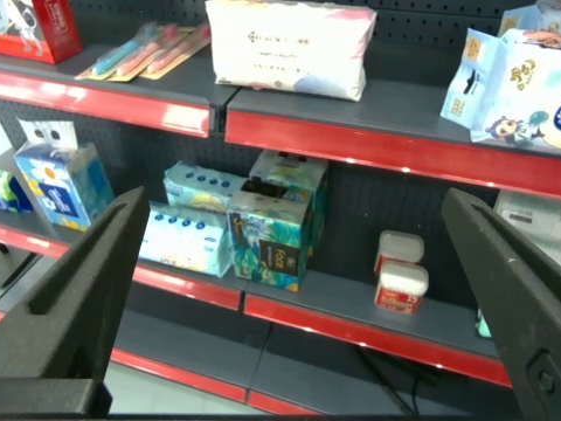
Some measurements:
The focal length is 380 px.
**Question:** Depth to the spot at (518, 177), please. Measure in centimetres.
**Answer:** 43 centimetres from the camera.

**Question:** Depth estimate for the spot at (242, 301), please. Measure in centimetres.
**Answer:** Its depth is about 73 centimetres.

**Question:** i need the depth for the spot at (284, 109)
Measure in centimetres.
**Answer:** 48 centimetres from the camera.

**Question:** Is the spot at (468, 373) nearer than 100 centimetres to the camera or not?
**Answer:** Yes

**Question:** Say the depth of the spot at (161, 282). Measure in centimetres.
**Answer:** Approximately 75 centimetres.

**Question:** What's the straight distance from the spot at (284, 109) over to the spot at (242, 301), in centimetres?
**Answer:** About 40 centimetres, straight-line.

